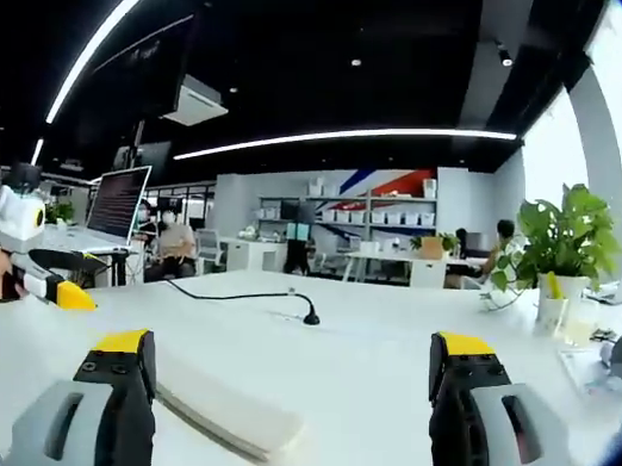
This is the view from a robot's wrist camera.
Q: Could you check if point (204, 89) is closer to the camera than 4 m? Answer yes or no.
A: yes
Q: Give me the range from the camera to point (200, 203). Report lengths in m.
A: about 5.9 m
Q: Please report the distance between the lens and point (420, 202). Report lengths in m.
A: about 4.8 m
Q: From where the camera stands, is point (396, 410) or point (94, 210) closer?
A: point (396, 410)
